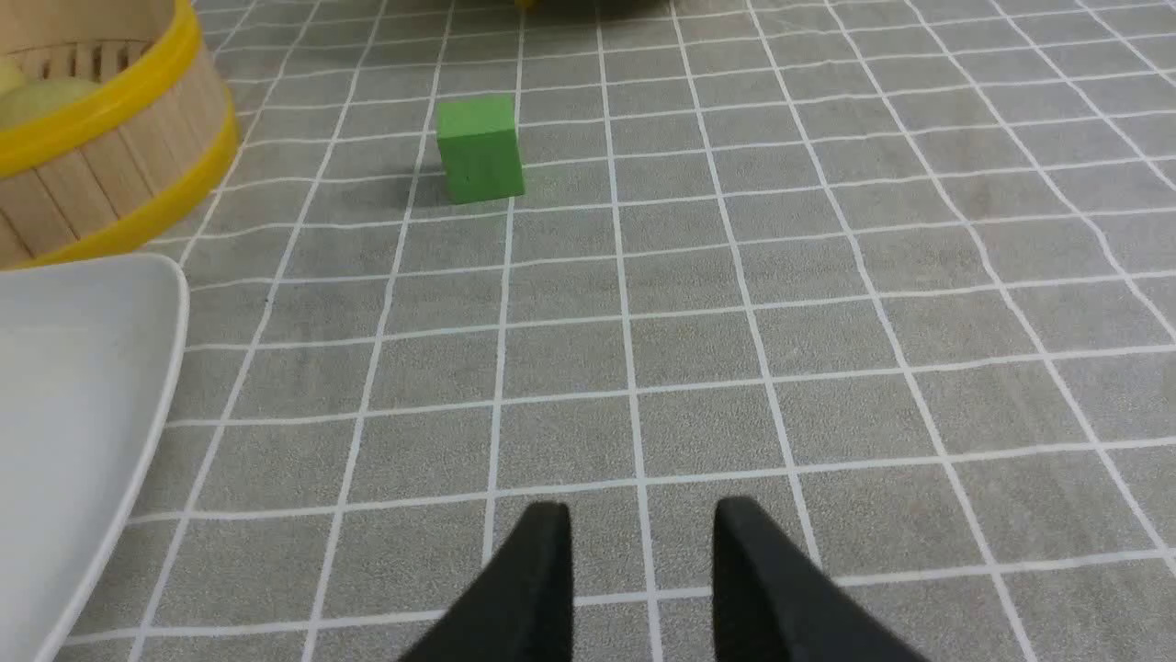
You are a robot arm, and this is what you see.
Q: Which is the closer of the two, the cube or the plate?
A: The plate
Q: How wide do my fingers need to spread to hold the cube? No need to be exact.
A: 36 millimetres
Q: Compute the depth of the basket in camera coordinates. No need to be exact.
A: 359 millimetres
